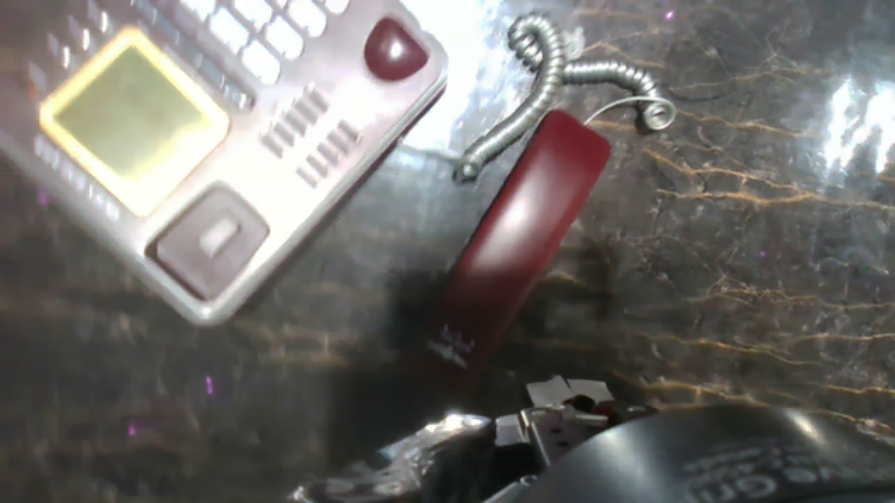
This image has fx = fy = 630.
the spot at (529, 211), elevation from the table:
3.0 cm
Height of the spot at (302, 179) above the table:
4.4 cm
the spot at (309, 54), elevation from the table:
3.9 cm
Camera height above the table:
41.3 cm
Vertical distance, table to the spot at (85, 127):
6.3 cm
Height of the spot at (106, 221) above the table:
6.8 cm
